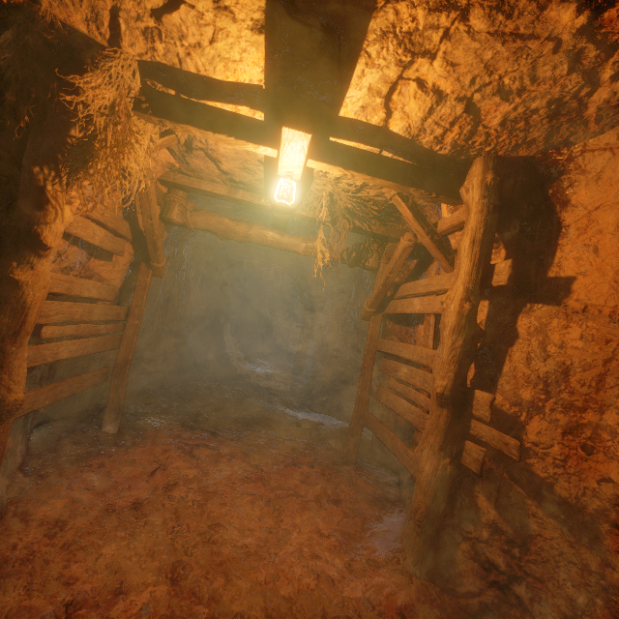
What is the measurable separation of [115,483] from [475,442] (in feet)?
13.8

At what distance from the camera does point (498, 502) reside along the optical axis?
2871 mm

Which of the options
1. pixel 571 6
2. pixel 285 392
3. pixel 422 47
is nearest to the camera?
pixel 571 6

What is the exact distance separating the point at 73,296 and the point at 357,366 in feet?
20.7

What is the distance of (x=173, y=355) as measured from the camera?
868 centimetres

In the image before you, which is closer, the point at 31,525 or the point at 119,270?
the point at 31,525

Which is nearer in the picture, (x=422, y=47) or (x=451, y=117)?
(x=422, y=47)

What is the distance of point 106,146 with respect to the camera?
2.78 meters

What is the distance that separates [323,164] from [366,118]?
60 cm

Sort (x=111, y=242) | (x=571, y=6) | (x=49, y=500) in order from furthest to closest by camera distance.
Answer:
(x=111, y=242) → (x=49, y=500) → (x=571, y=6)

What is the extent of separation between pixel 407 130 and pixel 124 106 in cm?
269

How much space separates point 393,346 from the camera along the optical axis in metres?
5.07

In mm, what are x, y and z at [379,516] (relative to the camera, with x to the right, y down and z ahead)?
(945, 2796, 4172)

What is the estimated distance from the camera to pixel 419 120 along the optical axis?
2.97 metres

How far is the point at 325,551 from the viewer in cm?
327

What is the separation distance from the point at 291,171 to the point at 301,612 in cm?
419

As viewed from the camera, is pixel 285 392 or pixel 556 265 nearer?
pixel 556 265

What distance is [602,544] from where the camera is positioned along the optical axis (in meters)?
2.24

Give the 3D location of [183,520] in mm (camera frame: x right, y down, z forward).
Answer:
(-1357, 2272, 3328)

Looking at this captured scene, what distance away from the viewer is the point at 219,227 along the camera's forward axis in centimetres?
559

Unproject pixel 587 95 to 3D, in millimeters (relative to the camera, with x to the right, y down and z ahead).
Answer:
(2165, -1668, 2410)

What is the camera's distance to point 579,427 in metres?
2.48

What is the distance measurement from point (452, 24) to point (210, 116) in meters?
2.28
